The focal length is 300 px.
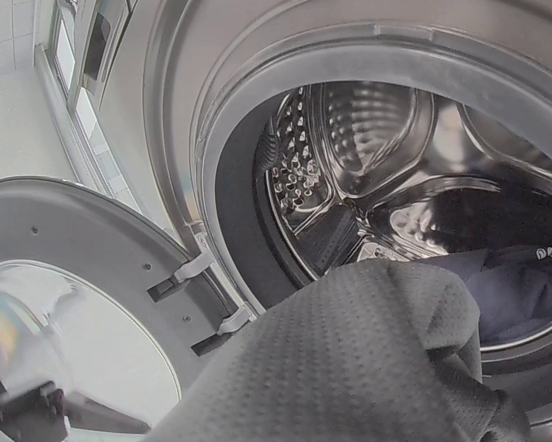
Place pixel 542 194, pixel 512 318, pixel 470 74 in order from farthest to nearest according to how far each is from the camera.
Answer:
1. pixel 542 194
2. pixel 512 318
3. pixel 470 74

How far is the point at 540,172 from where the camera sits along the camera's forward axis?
28.3 centimetres

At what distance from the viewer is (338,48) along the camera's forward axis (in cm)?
9.8

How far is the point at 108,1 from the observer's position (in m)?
0.185

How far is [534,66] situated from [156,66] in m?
0.227

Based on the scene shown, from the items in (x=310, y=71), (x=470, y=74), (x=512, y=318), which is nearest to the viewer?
(x=470, y=74)

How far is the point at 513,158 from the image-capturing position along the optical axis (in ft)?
0.961

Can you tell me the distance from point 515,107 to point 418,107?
0.321 metres

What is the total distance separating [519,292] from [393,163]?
0.860 ft

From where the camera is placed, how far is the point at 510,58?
62 millimetres

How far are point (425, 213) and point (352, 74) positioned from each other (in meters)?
0.424

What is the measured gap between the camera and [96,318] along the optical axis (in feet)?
0.945

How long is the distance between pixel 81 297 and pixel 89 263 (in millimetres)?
38

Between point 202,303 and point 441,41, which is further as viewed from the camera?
point 202,303

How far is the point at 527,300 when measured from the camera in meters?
0.237

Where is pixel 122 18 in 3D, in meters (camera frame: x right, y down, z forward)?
(-0.128, -0.148, 0.188)

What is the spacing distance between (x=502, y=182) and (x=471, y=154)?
62 mm

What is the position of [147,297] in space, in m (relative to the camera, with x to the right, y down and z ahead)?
(-0.132, 0.081, 0.302)

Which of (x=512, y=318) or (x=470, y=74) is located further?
(x=512, y=318)

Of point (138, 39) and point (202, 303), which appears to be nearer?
point (138, 39)

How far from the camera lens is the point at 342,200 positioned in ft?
1.789

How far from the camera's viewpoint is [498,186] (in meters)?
0.335

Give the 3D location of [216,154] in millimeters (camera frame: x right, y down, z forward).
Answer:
(-42, -44, 201)
